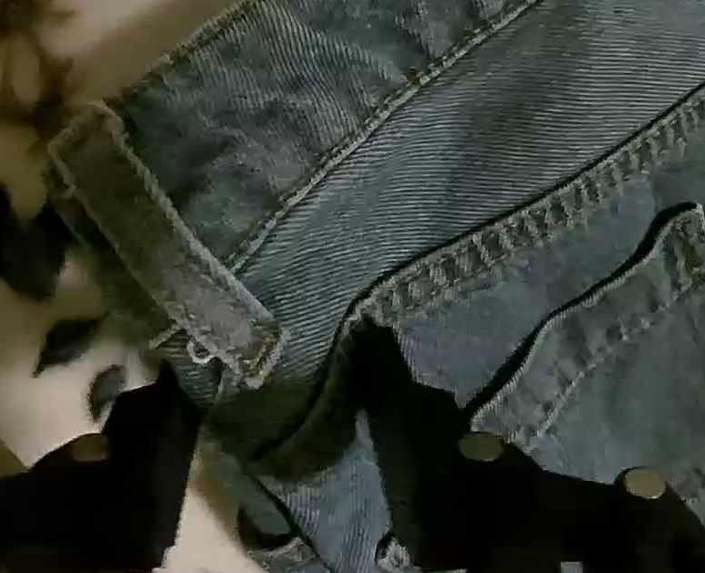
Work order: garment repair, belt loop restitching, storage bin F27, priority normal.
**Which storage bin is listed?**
Bin F27

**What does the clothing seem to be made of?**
Blue denim fabric

**So how far away from us is the waistband at column 167, row 251 in this picture?**
About 11.5 centimeters

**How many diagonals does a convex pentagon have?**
A convex pentagon has five diagonals.

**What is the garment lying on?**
It is lying on a pale surface with a dark leaf-like pattern.

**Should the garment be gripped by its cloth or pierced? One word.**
Gripped

